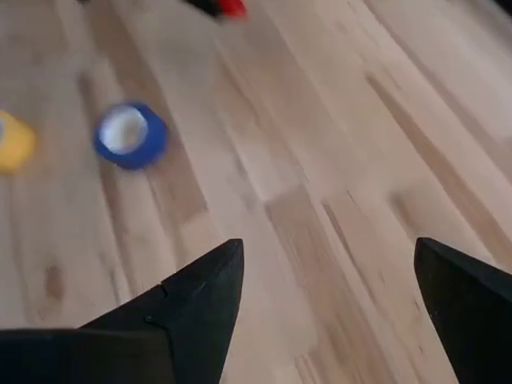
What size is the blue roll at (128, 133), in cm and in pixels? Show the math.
Actual size ≈ 6.7 cm
Endpoints: (101, 118), (162, 152)
Size in pixels = √((162 - 101)² + (152 - 118)²) = 70 px
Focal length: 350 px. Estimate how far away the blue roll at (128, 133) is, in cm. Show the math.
Distance from the camera = focal length × actual size / size in pixels = 350 × 6.7 / 70 = 33.5 cm
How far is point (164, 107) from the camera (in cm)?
34.9
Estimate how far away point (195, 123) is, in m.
0.335
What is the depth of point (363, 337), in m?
0.244
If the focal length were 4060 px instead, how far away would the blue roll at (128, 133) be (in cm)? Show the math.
Distance from the camera = focal length × actual size / size in pixels = 4060 × 6.7 / 70 = 388.6 cm
